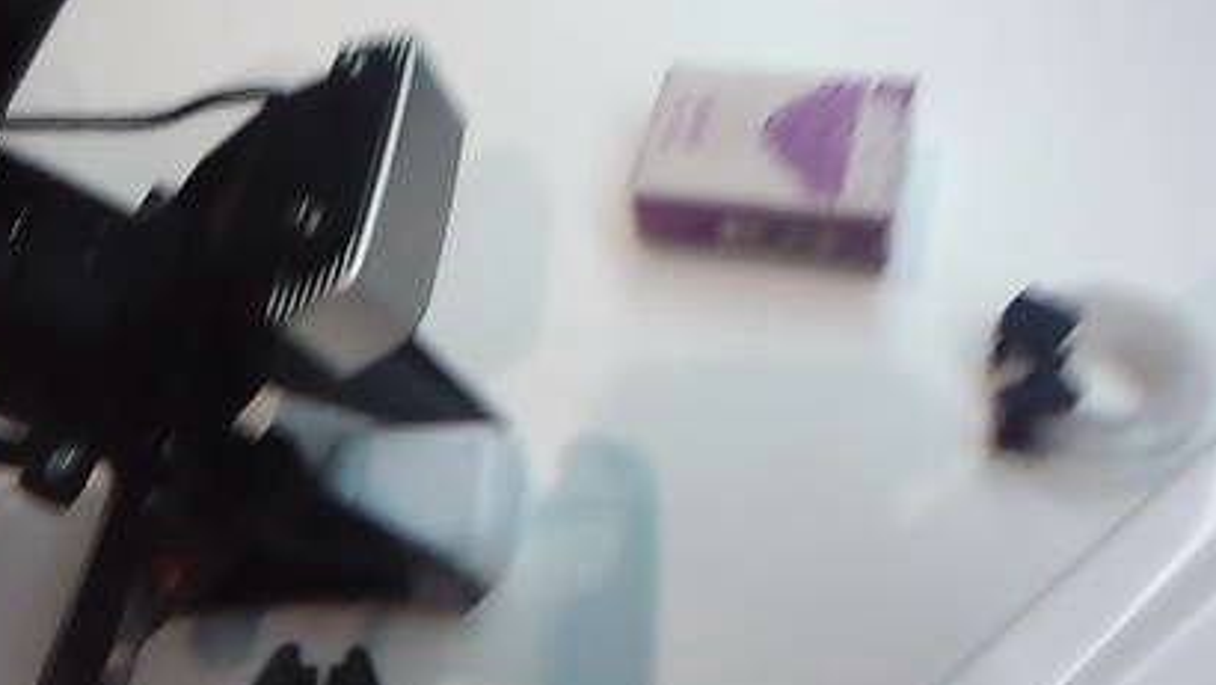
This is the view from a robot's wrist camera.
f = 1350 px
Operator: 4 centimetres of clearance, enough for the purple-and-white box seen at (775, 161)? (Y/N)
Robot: N
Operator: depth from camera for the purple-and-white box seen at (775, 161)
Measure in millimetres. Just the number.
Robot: 390
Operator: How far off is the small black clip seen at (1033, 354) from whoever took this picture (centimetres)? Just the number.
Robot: 34.5
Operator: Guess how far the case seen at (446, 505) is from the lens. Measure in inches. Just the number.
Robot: 13.9
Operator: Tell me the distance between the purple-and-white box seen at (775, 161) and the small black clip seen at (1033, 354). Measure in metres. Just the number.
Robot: 0.086
